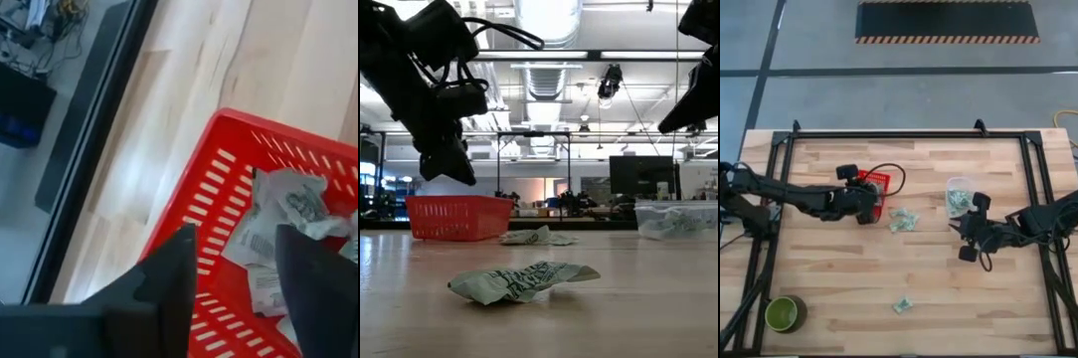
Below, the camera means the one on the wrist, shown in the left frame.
Would a 1 in advance of the TCP along its approach vector fall short of the red basket at (215,179)?
A: Yes
B: No
A: Yes
